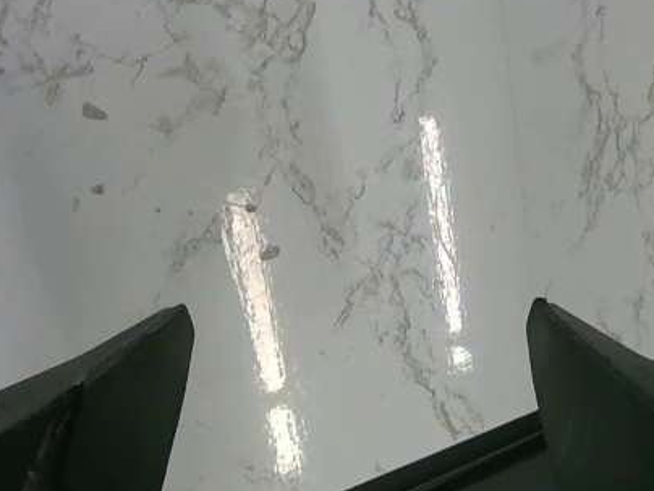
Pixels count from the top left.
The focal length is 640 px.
point x=556, y=276 z-depth (cm) ... 41
foreground pick, point x=300, y=357 vs point x=572, y=183 ... point x=300, y=357
point x=308, y=282 depth value (cm) ... 33
point x=227, y=33 or point x=381, y=281 farther away ... point x=381, y=281
point x=250, y=276 camera depth (cm) ... 32
Euclidean point x=381, y=281–point x=227, y=33 (cm) ... 15
